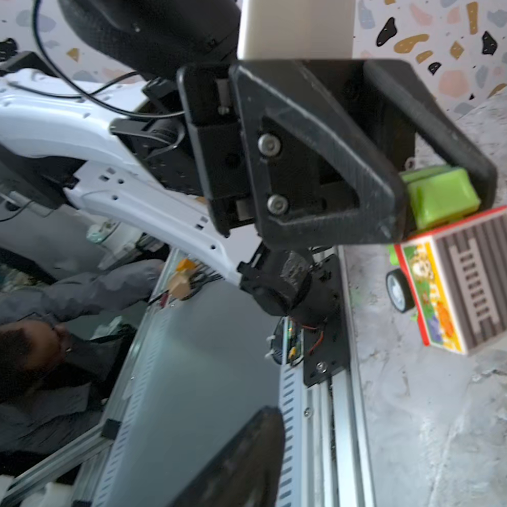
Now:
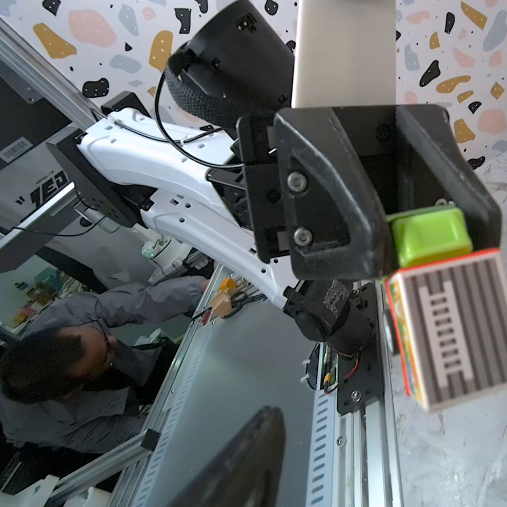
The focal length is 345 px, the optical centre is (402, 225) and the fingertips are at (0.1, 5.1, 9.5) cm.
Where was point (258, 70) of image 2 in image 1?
[182, 2]
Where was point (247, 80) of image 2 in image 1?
[168, 13]
